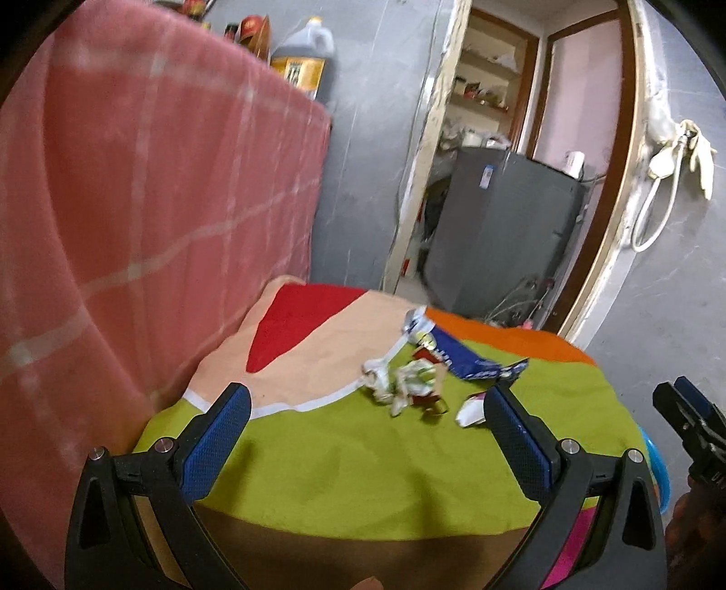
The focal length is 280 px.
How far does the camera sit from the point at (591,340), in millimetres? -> 808 mm
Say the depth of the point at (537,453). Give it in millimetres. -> 63 mm
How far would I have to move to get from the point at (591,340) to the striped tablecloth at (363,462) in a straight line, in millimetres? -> 1096 mm
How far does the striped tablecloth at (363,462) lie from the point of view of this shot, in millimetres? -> 152 mm
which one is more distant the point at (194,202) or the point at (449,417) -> The point at (449,417)
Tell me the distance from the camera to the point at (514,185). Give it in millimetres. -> 908 mm
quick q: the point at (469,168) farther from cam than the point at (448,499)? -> Yes
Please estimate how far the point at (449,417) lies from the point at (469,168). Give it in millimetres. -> 1243 mm
